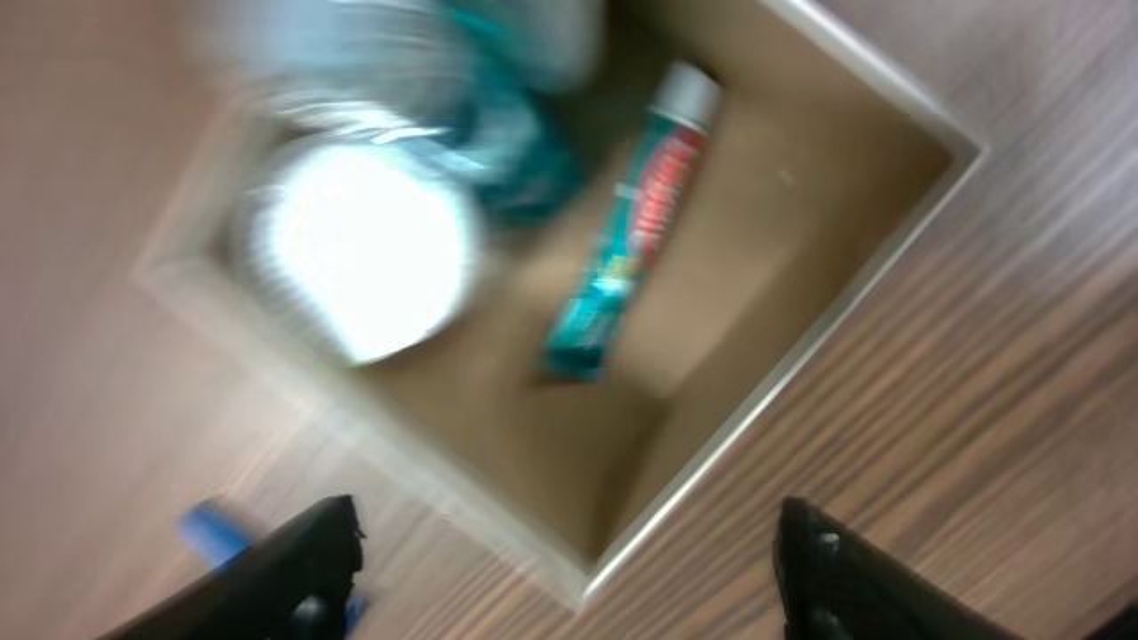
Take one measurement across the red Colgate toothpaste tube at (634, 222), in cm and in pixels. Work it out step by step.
True size ~ 15.0 cm
Edges: (565, 378), (702, 73)
Size in the image = sqrt((702 - 565)**2 + (378 - 73)**2) = 334 px
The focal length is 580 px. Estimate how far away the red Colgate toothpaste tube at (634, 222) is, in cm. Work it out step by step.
Depth = focal length * true size / size in the image = 580 * 15.0 / 334 = 26.0 cm
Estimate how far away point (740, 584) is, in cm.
28.8
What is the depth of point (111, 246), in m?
0.304
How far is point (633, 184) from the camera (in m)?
0.256
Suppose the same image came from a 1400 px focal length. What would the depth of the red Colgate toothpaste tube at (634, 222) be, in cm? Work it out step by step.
Depth = focal length * true size / size in the image = 1400 * 15.0 / 334 = 62.9 cm
